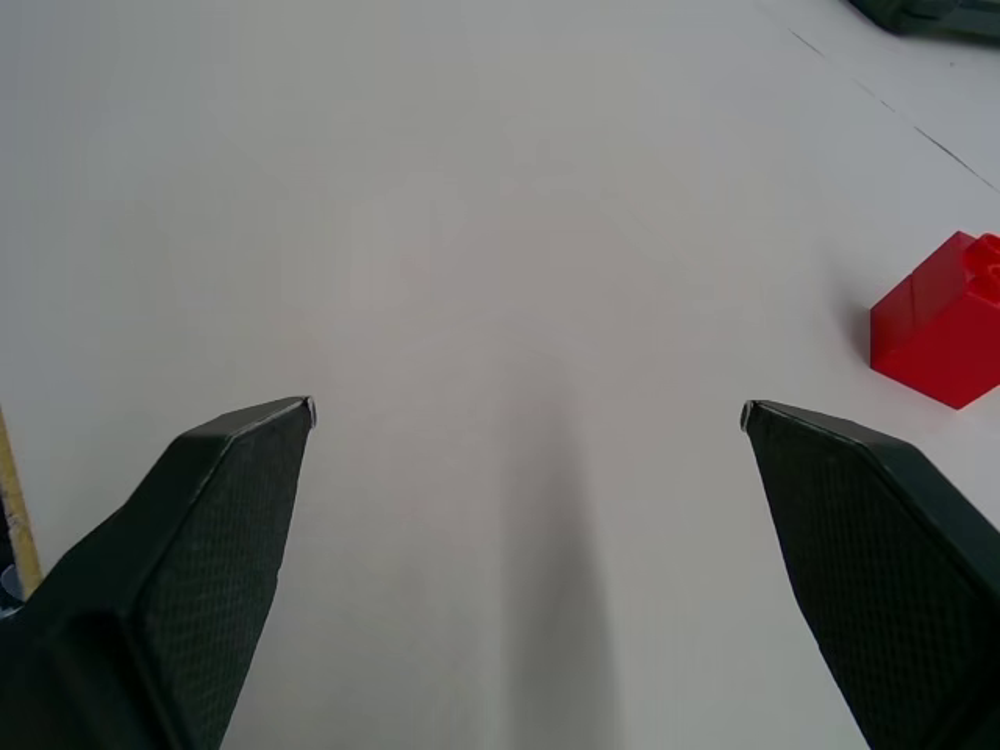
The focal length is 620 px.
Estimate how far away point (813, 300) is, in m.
0.215
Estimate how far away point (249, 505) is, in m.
0.075
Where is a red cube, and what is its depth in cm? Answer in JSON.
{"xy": [941, 325], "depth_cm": 18.3}
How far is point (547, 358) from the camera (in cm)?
17.4
